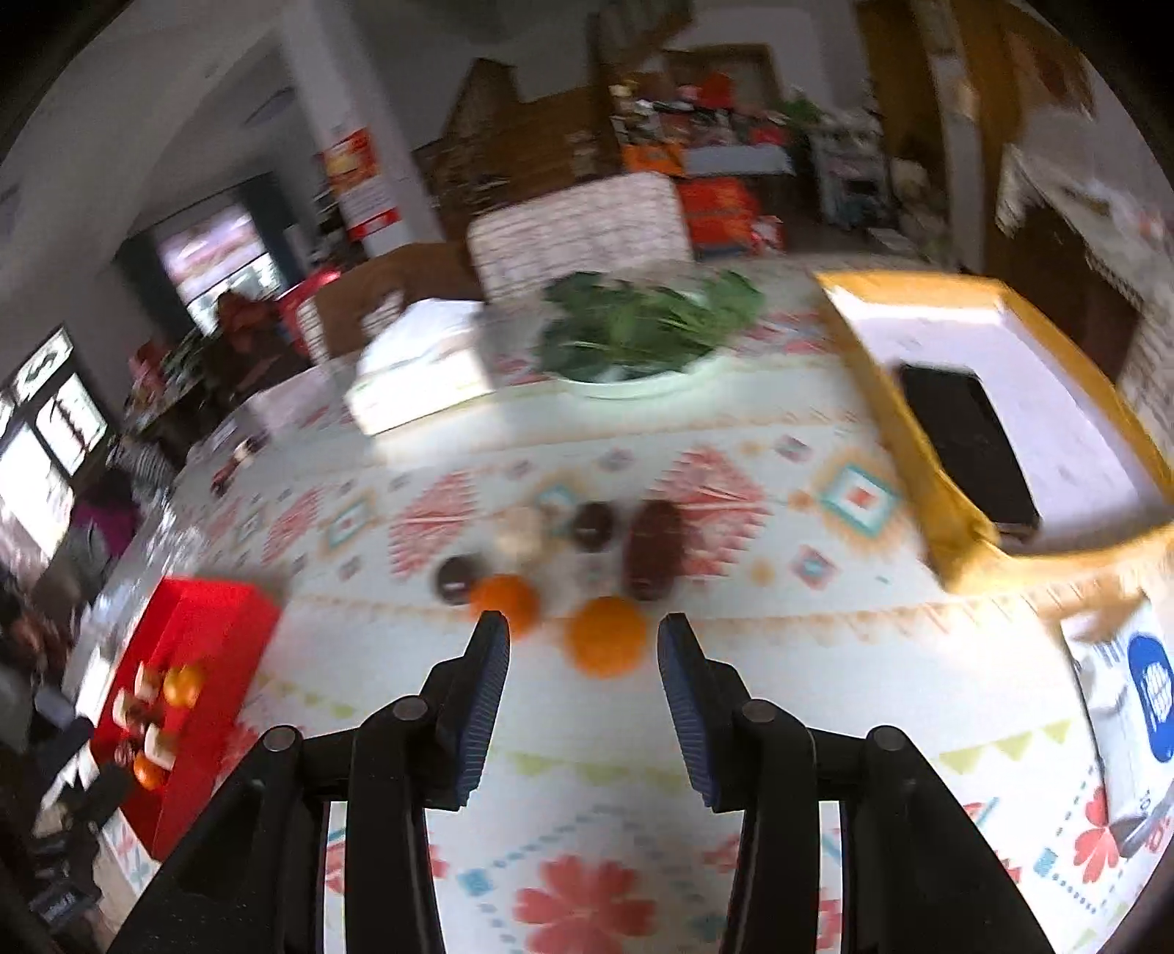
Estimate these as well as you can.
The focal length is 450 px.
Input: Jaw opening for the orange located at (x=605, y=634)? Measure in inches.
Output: around 1.4 inches
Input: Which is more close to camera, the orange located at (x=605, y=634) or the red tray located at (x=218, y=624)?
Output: the orange
